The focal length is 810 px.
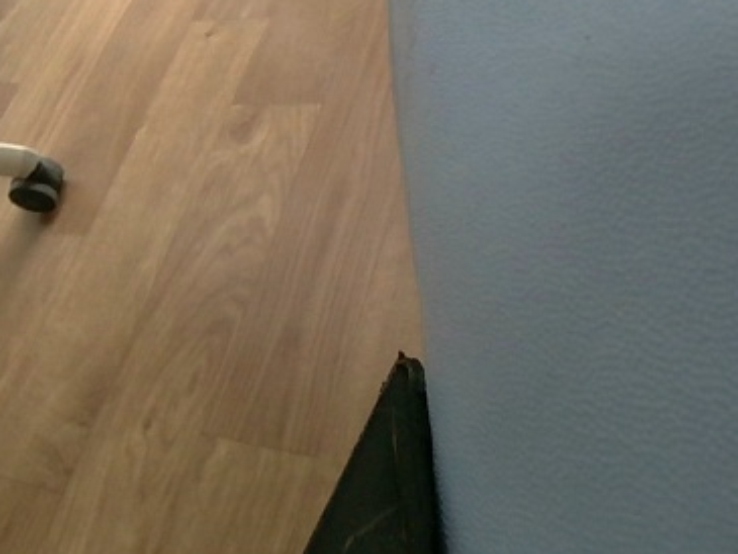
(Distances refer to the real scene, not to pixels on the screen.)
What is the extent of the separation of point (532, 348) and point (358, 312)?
22.47 inches

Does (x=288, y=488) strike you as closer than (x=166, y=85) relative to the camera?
Yes

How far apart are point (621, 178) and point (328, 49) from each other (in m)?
0.76

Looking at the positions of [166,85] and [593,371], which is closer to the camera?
[593,371]

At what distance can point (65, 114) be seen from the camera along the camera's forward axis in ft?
2.97

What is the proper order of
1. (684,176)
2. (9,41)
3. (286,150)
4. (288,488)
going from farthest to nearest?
1. (9,41)
2. (286,150)
3. (288,488)
4. (684,176)

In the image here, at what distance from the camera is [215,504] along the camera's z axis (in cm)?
62.0

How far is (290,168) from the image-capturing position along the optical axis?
74.2 cm

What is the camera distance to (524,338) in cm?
7.3

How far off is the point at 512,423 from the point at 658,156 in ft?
0.09

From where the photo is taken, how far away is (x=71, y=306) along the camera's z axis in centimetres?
77.5

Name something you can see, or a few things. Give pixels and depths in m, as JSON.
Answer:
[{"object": "pale blue slide", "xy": [688, 225], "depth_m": 0.067}, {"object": "small caster", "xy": [35, 187], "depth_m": 0.828}]

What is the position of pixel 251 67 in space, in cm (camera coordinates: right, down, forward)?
(-12.2, -21.8, 82.4)

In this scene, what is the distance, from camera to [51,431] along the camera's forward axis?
717mm

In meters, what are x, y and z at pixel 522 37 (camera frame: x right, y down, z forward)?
(0.014, -0.022, 0.071)

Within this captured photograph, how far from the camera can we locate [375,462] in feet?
0.25

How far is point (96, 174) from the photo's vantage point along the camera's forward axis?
84.4cm
